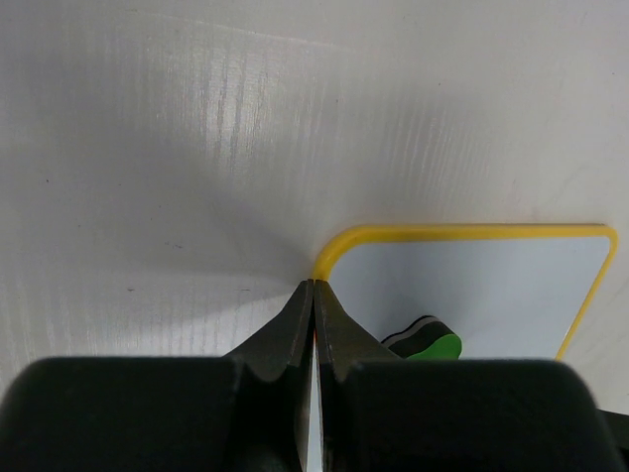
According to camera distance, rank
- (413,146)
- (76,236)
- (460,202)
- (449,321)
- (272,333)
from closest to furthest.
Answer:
(272,333), (76,236), (413,146), (460,202), (449,321)

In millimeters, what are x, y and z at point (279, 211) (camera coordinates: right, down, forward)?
(-12, -8, 137)

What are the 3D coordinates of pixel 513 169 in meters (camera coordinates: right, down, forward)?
(0.092, -0.031, 0.178)

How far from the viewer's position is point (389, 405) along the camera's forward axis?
1.23 inches

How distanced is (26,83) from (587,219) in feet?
0.859

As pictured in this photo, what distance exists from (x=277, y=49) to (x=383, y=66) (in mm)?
38

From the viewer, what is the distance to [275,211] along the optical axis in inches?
5.37

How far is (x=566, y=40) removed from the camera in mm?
161

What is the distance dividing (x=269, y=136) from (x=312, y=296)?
0.053 meters

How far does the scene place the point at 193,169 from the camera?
0.392 feet

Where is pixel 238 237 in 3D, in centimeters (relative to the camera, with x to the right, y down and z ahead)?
(-2.6, 0.1, 13.5)

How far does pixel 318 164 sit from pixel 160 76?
56 millimetres

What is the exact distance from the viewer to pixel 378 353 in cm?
8.0

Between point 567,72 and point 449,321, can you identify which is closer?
point 567,72

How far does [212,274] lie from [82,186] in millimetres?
48

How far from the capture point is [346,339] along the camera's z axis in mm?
88

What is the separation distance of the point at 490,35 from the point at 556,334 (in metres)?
0.209

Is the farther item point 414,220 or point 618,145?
point 618,145

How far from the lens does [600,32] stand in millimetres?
167

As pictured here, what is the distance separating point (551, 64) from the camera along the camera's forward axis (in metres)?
0.162

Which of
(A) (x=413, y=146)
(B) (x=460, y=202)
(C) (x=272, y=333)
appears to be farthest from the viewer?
(B) (x=460, y=202)

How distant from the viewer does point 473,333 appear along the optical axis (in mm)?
217

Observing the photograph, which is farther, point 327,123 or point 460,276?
point 460,276
